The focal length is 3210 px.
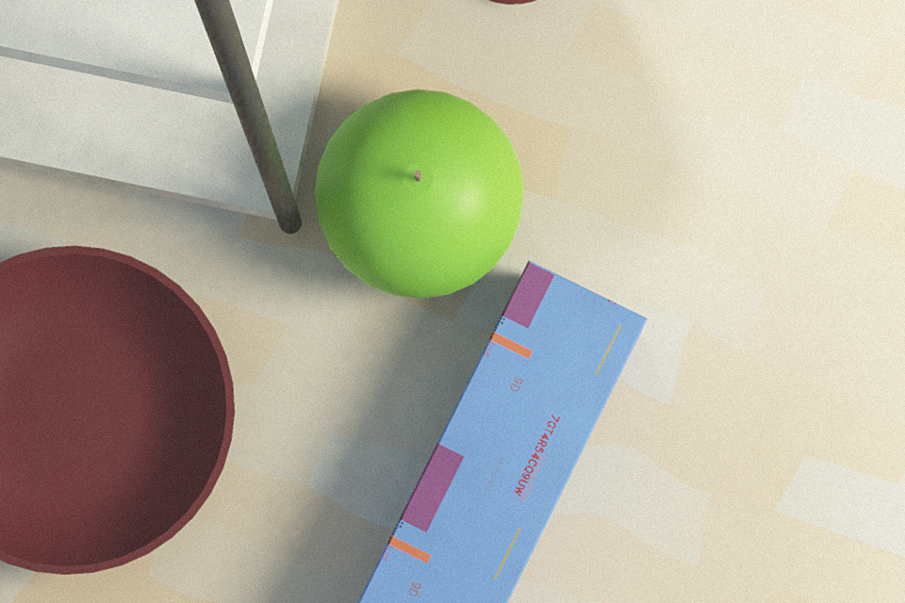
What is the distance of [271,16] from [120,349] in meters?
0.13

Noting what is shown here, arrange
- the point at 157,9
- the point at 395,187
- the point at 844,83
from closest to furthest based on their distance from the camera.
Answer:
the point at 157,9 → the point at 395,187 → the point at 844,83

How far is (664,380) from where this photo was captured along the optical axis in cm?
117.0

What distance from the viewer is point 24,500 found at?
3.803 feet

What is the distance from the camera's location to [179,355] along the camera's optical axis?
3.811 feet

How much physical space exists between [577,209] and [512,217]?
55 mm

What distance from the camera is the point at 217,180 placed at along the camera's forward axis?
3.813 feet

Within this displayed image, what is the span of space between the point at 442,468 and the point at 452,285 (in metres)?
0.07

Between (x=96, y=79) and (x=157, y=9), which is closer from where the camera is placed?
(x=157, y=9)

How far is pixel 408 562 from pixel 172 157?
17.2 centimetres

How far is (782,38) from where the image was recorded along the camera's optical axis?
46.68 inches

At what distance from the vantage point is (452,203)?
1111 mm

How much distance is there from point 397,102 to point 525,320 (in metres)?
0.09

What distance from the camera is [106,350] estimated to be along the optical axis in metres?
1.17

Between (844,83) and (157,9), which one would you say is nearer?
(157,9)

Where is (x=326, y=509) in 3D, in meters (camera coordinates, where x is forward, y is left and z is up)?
(1.165, 0.046, -0.076)

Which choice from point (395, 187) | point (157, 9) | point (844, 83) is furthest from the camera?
point (844, 83)

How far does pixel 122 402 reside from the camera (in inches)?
45.88

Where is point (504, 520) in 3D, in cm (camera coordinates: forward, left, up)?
(112.5, -1.8, -7.7)

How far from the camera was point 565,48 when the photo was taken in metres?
1.19

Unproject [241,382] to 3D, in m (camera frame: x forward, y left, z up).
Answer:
(1.170, 0.077, -0.029)

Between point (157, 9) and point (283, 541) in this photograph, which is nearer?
point (157, 9)

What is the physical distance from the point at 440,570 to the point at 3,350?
0.18m
